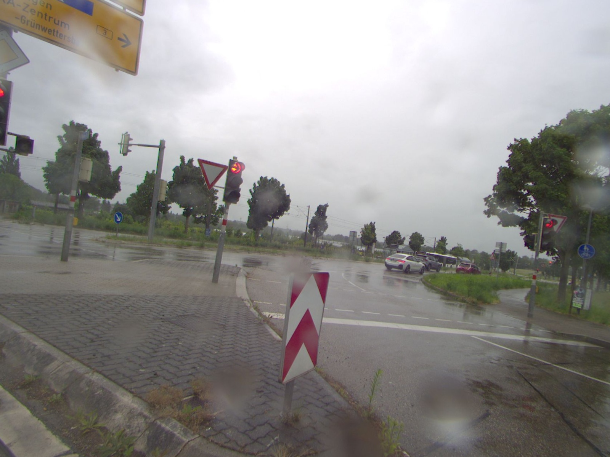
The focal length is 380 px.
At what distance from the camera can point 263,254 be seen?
85.3 ft

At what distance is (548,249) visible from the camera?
12.6 metres

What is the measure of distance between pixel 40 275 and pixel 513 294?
24067mm

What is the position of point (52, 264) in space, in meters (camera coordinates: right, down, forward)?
(-6.28, 0.88, 9.77)

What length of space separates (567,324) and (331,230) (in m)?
12.7

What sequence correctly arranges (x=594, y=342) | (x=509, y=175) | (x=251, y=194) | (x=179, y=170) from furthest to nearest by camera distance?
1. (x=251, y=194)
2. (x=179, y=170)
3. (x=509, y=175)
4. (x=594, y=342)

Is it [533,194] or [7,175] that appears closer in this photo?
[7,175]

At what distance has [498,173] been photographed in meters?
19.2

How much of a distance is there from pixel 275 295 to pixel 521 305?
1289 cm

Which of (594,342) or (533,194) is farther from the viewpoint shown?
(533,194)

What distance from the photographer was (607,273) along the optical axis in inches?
2247

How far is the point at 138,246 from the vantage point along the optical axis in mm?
19578

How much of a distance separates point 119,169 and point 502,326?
38.9m

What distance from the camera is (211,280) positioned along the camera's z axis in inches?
416

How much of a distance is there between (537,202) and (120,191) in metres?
38.0

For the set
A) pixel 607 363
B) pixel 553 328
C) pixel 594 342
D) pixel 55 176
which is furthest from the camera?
pixel 55 176

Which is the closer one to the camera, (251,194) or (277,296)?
(277,296)

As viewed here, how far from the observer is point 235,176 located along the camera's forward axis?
33.5ft

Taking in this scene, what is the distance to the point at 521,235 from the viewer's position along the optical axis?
86.0 feet

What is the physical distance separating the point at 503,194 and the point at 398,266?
11736mm

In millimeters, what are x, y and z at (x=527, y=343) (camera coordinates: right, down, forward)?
(5140, 2561, 8320)

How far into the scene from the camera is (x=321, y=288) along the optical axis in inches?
507

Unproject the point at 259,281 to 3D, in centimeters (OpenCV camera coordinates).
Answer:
(-150, 169, 1247)
